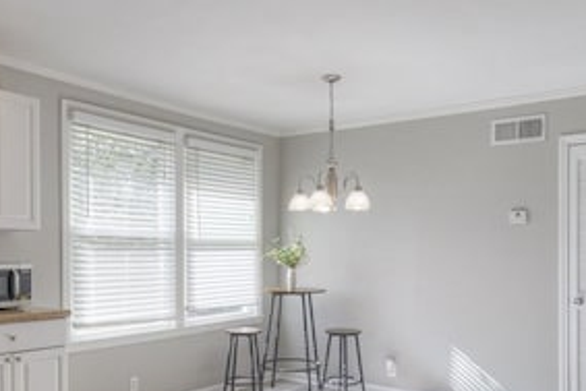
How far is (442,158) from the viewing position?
208 inches

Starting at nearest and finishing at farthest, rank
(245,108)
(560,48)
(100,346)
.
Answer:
1. (560,48)
2. (100,346)
3. (245,108)

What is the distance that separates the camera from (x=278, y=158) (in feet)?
21.0

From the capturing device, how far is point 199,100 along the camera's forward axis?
5.14 meters

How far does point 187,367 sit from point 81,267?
4.37ft

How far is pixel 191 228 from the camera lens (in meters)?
5.42

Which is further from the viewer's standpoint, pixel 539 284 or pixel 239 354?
pixel 239 354

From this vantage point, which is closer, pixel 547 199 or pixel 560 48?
pixel 560 48

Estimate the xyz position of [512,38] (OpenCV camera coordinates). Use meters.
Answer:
(1.28, -0.90, 3.64)

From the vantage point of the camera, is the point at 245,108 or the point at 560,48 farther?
the point at 245,108

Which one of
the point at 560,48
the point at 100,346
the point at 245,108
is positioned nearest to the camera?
the point at 560,48

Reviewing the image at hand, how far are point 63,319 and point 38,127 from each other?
1268 mm

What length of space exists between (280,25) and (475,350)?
307 centimetres

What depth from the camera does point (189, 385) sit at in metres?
5.19

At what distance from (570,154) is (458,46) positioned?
149cm

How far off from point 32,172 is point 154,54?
3.51 ft

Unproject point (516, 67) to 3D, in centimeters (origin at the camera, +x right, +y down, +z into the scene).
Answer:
(150, -85, 419)

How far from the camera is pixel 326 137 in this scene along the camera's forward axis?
611cm

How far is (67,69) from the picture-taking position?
14.4 feet

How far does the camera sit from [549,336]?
15.0ft

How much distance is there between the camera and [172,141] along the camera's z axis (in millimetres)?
5276

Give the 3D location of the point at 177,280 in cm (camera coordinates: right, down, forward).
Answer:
(-98, 73, 521)

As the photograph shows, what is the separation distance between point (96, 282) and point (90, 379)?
71 cm
